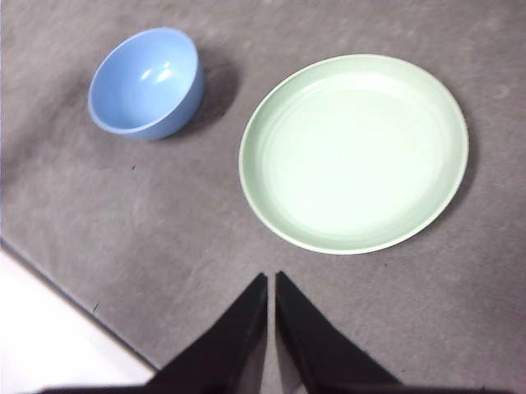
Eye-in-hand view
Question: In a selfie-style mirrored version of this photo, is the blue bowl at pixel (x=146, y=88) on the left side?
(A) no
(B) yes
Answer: A

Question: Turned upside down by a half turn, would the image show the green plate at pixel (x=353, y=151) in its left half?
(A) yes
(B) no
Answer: A

